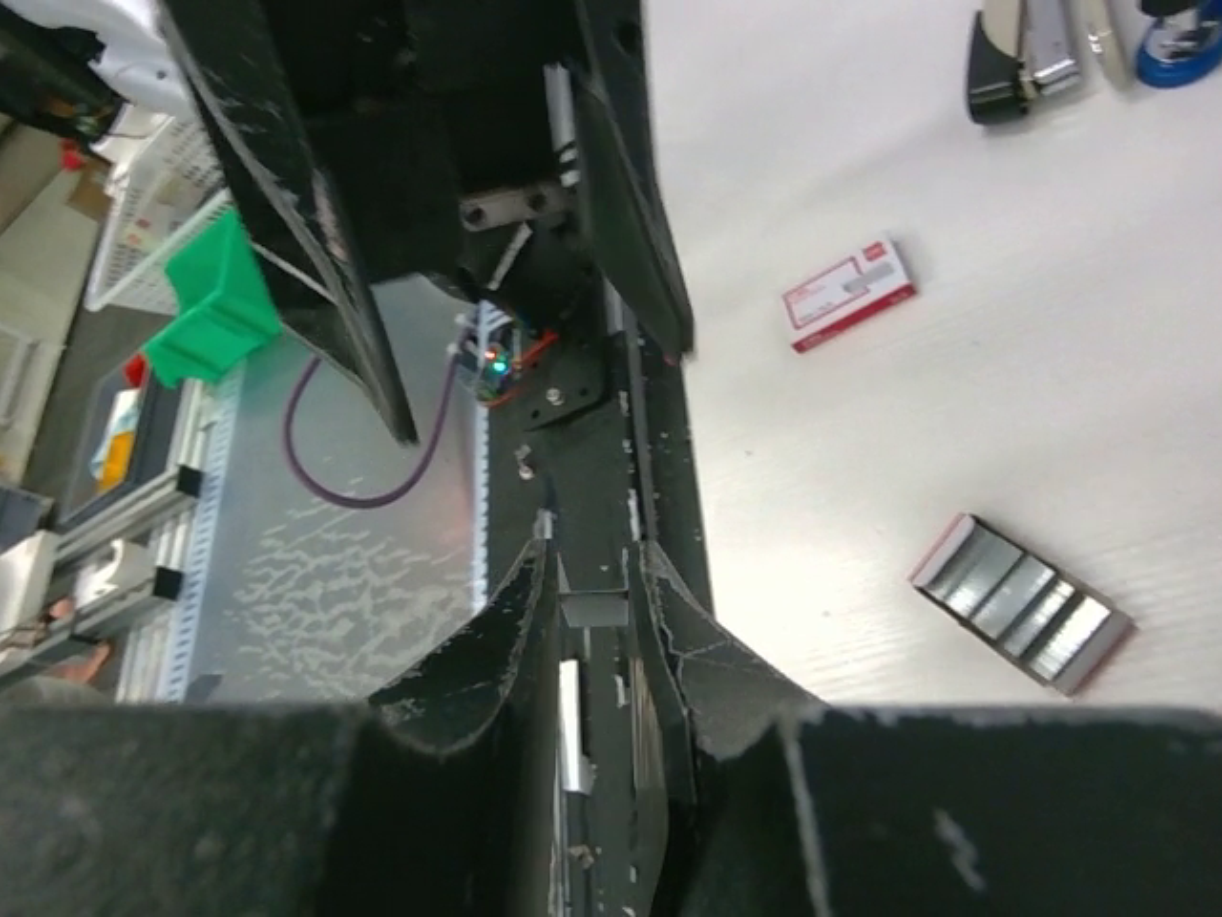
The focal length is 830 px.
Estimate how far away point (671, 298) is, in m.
0.20
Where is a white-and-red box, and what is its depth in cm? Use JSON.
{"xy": [862, 285], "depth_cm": 42.9}
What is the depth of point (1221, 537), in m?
0.31
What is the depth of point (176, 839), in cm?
3.1
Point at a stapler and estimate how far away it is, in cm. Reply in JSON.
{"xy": [1020, 56], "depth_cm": 40.8}
